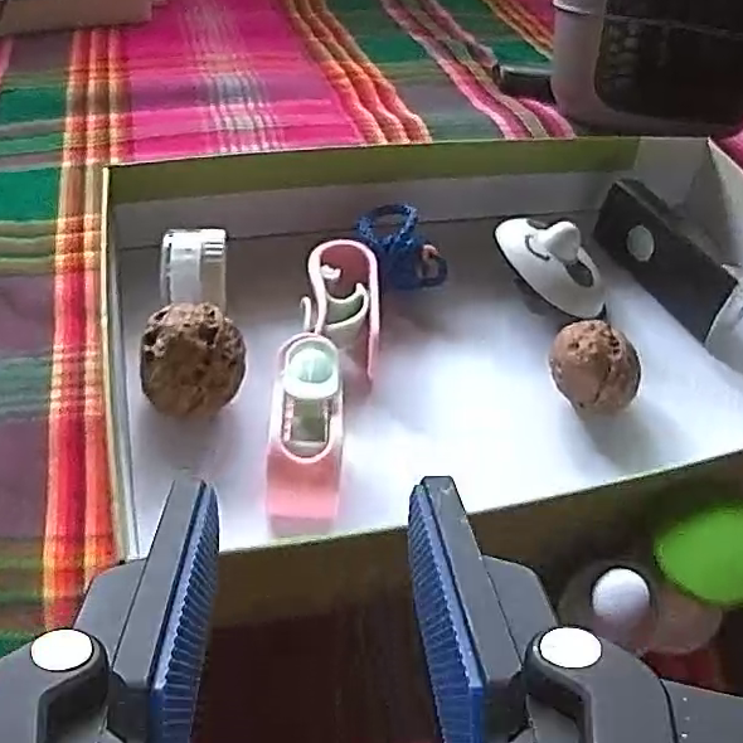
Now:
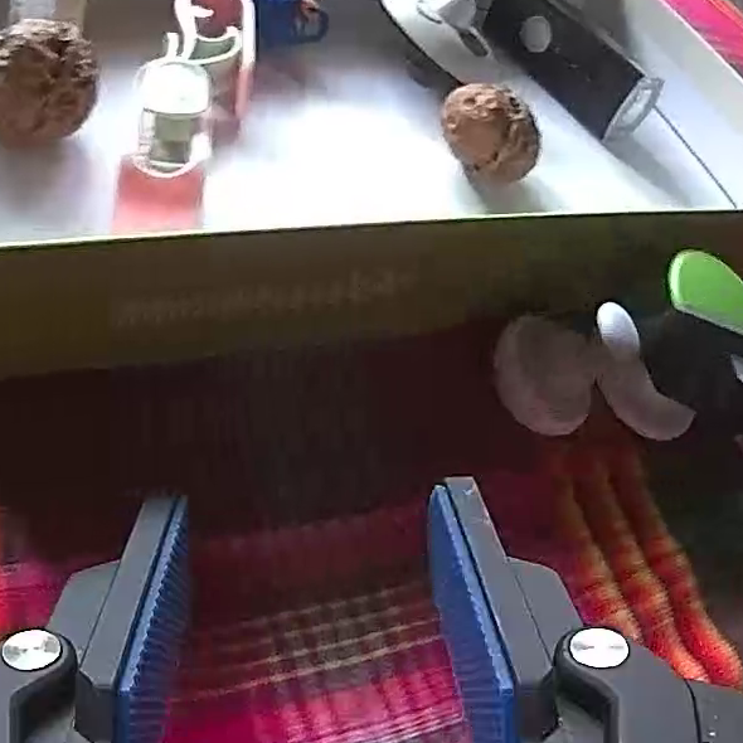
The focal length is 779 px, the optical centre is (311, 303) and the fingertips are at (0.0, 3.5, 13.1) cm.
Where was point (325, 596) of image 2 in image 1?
out of view
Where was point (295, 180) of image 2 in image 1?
[421, 440]
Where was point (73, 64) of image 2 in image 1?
[221, 349]
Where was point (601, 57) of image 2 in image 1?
[700, 263]
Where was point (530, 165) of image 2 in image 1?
[632, 395]
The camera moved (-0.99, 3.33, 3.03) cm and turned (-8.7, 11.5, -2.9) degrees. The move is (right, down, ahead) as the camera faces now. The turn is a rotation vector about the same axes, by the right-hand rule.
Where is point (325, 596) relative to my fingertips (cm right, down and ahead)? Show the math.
Same point in image 1: out of view, so can't triangulate
Depth by eye ≈ 12.7 cm
Right of the camera ≈ 0.2 cm
Down from the camera ≈ 5.0 cm
Offset = (right, down, depth) - fingertips = (0.2, 5.0, 12.7) - (0.0, 3.5, 13.1) = (0.2, 1.5, -0.4) cm
Between the fingers? maybe
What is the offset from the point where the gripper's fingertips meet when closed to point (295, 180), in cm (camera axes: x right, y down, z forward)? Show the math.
Same point in image 1: (421, 440)
Lens distortion: small
Without the rotation = (421, 440) rotated by (8.7, -11.5, 2.9) degrees = (259, 321)
Disparity in y = 321 - 180 = 141 px
Pixels from centre = 321 - 303 = 18 px
Depth = (focal length × move down - pixels from centre × move ahead) / disparity = (779 × 3.33 - 18 × 3.03) / 141 = (2594.07 - 54.54) / 141 = 2539.53 / 141 = 18.0 cm
Right of the camera = (x - centre x) × depth / focal length = (295 - 311) × 18.0 / 779 = -0.4 cm
Down from the camera = (y - centre y) × depth / focal length = (180 - 303) × 18.0 / 779 = -2.8 cm
Offset = (right, down, depth) - fingertips = (-0.4, -2.8, 18.0) - (0.0, 3.5, 13.1) = (-0.4, -6.3, 4.9) cm
Between the fingers? no
